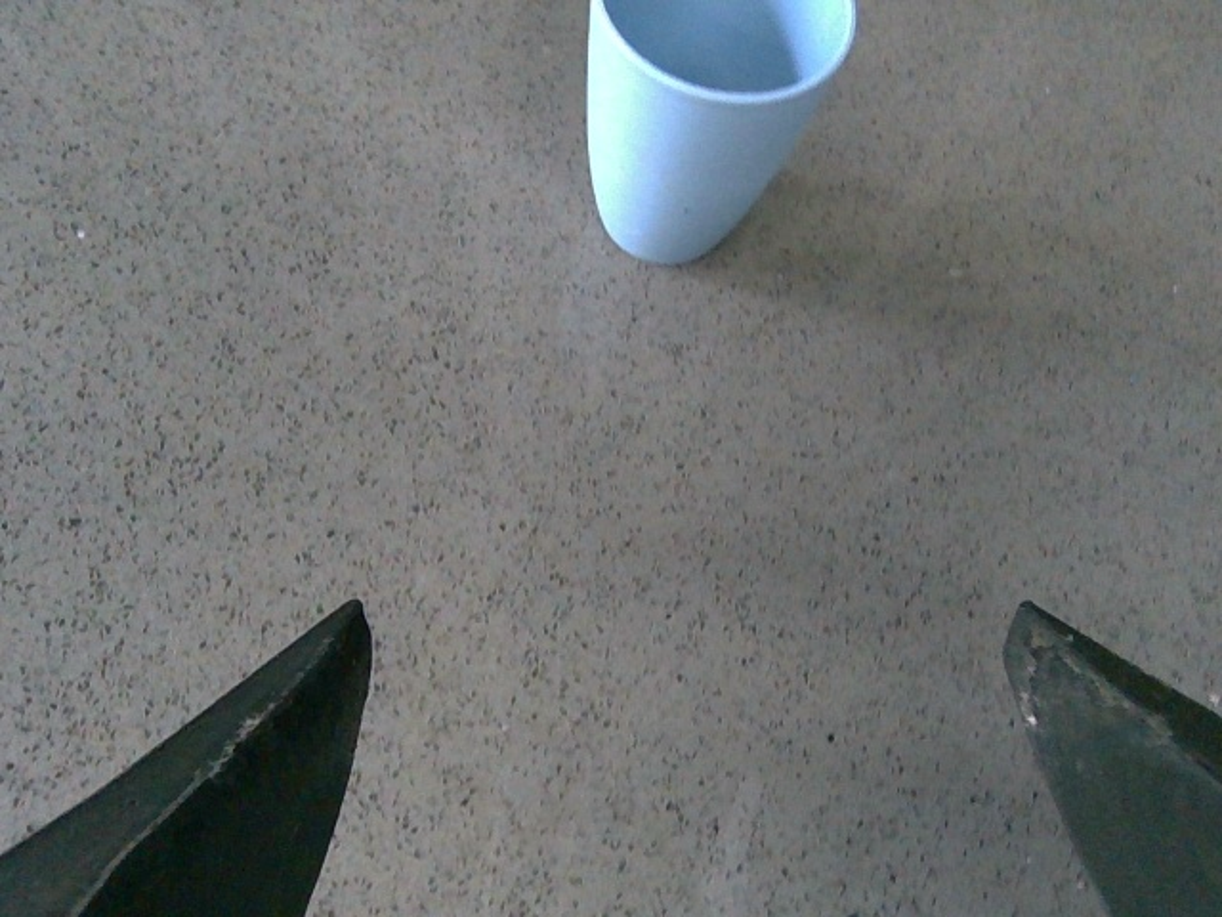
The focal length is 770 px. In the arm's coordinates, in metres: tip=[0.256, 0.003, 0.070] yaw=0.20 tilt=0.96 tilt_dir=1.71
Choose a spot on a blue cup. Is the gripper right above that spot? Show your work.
Blue cup: at (715, 100)
Going straight down, the gripper lands at: (576, 745)
Offset right in the image ≈ 0.022 m
Offset up in the image ≈ 0.157 m
Image right, in the arm's axes = (cos(yaw), sin(yaw)) = (cos(0.20), sin(0.20)) = (0.980, 0.199)
Image up, in the arm's axes = (-sin(yaw), cos(yaw)) = (-0.199, 0.980)
Move = offset right × image right + offset up × image up = 0.022 × (0.980, 0.199) + 0.157 × (-0.199, 0.980) = (-0.010, 0.158) m
Target = tip + move = (0.256, 0.003) + (-0.010, 0.158) = (0.246, 0.161) m
Length of the move = √((-0.010)² + 0.158²) = 0.158 m
Lined up (within 0.02 m)? 0.158 ≥ 0.02, so no
